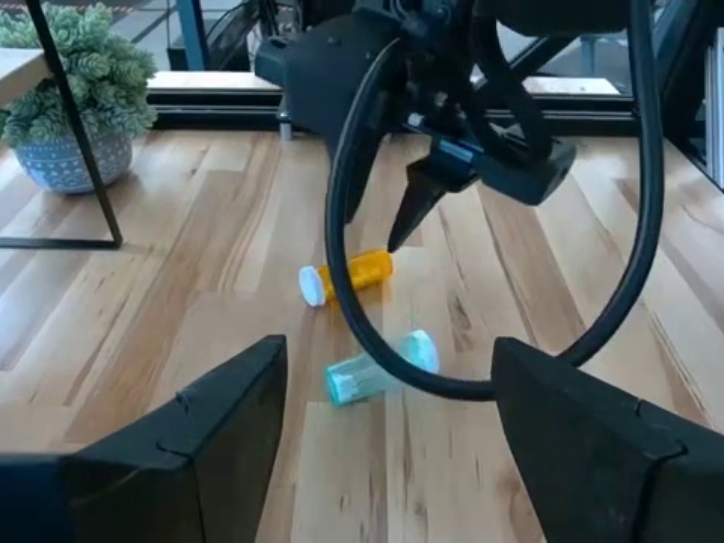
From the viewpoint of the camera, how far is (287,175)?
0.466 metres

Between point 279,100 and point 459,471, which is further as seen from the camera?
point 279,100

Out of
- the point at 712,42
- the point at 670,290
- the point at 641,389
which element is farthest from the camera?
the point at 712,42

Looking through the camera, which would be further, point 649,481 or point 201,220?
point 201,220

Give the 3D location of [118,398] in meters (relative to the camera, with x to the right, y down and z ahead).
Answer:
(-0.139, 0.072, 0.274)

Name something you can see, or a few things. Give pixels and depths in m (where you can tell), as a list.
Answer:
- orange bottle [371,269]: 0.337 m
- blue bottle [379,371]

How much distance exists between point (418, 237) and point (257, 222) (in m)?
0.134

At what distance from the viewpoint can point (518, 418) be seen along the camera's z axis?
0.094 meters

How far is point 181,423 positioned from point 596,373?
0.283 meters

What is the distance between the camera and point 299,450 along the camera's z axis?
0.253m

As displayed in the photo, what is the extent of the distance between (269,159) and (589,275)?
0.314 metres

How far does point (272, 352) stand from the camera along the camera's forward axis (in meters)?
0.093

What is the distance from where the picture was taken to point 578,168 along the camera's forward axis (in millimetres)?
486

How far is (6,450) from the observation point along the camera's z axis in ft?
0.814

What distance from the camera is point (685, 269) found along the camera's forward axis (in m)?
0.369

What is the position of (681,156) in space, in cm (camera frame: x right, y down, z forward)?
(33.1, -12.0, 50.8)

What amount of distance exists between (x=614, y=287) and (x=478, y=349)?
4.89 inches

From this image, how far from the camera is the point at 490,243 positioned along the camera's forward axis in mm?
390
